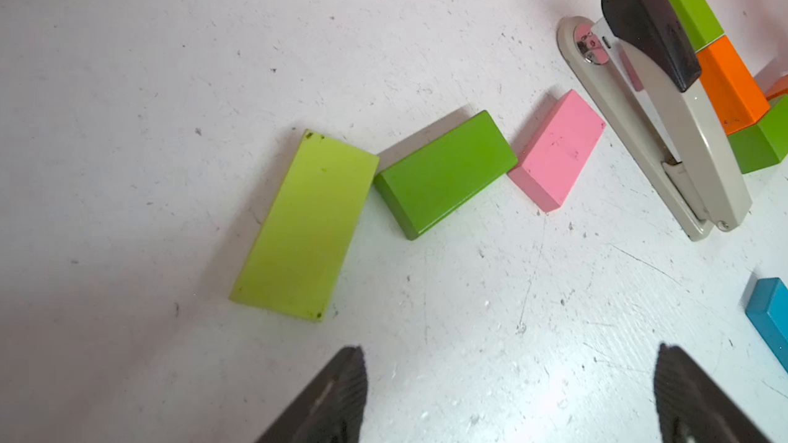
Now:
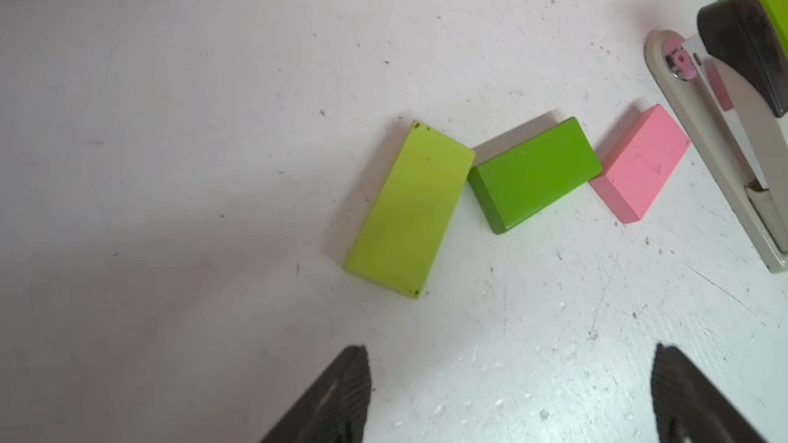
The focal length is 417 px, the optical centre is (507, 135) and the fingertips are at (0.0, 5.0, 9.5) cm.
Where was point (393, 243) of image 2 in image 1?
[288, 266]
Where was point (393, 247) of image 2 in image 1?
[288, 270]
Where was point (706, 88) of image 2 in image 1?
[618, 70]
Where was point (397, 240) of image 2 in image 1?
[294, 261]
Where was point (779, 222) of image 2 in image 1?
[694, 192]
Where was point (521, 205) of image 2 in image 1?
[433, 207]
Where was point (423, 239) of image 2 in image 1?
[324, 257]
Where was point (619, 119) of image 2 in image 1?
[535, 109]
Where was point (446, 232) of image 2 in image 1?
[350, 246]
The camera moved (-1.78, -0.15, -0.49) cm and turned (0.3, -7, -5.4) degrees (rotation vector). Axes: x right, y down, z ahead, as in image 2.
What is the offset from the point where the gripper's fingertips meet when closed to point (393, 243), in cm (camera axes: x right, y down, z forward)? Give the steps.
Match in image 1: (288, 266)
Lens distortion: small
Corrected for the turn = (288, 266) rotated by (-0.3, 7, 5.4) degrees = (338, 243)
Shift in x = 338 − 393 = -55 px
Pixels from centre = 338 − 507 = -169 px
Depth = (focal length × move right − pixels from centre × move ahead) ÷ shift = (417 × (-1.78) − (-169) × (-0.49)) ÷ (-55) = (-742.26 − 82.81) ÷ (-55) = -825.07 ÷ (-55) = 15.0 cm
Right of the camera ≈ -4.1 cm
Down from the camera ≈ 3.6 cm
From the fingertips = (right, down, depth) − fingertips = (-4.1, 3.6, 15.0) − (0.0, 5.0, 9.5) = (-4.1, -1.4, 5.5) cm
Is that point where the fingertips would close? no
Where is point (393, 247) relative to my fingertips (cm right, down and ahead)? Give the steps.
Match in image 1: (288, 270)
Lens distortion: small
Corrected for the turn = (288, 270) rotated by (-0.3, 7, 5.4) degrees = (338, 247)
Shift in x = 338 − 393 = -55 px
Pixels from centre = 338 − 507 = -169 px
Depth = (focal length × move right − pixels from centre × move ahead) ÷ shift = (417 × (-1.78) − (-169) × (-0.49)) ÷ (-55) = (-742.26 − 82.81) ÷ (-55) = -825.07 ÷ (-55) = 15.0 cm
Right of the camera ≈ -4.1 cm
Down from the camera ≈ 3.8 cm
From the fingertips = (right, down, depth) − fingertips = (-4.1, 3.8, 15.0) − (0.0, 5.0, 9.5) = (-4.1, -1.2, 5.5) cm
Is that point where the fingertips would close? no
